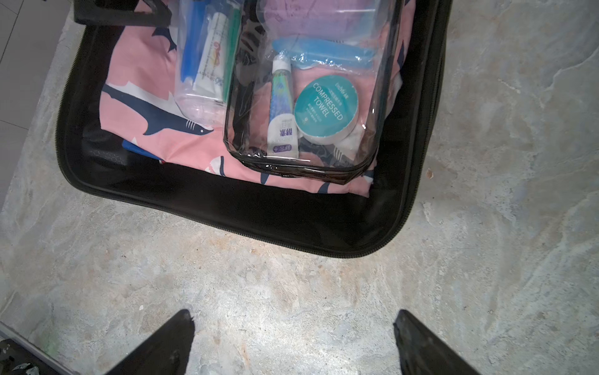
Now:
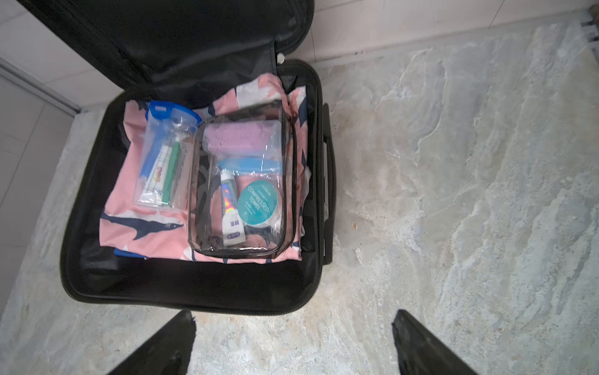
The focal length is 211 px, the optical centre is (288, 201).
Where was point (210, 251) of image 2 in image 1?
[250, 157]
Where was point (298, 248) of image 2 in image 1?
[370, 180]
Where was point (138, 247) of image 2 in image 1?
[152, 145]
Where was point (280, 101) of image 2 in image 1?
out of view
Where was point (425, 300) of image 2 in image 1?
[504, 281]
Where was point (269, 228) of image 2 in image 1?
[332, 147]
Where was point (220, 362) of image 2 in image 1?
[234, 292]
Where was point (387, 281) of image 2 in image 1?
[457, 248]
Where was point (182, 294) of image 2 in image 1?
[204, 208]
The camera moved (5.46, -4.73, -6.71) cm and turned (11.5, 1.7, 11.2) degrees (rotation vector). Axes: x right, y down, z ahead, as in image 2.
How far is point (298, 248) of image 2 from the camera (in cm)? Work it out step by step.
Same point in image 1: (370, 180)
Lens distortion: small
Without the rotation = (370, 180) rotated by (-11.5, -1.7, -11.2) degrees = (361, 208)
Parallax in x = 361 - 298 = 63 px
Pixels from centre = 361 - 288 = 73 px
Depth = (focal length * move right - pixels from centre * move ahead) / parallax = (211 * 5.46 - 73 * (-6.71)) / 63 = (1152.06 - (-489.83)) / 63 = 1641.89 / 63 = 26.1 cm
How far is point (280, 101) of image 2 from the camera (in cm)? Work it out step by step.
Same point in image 1: out of view, so can't triangulate
Estimated depth: about 31.3 cm
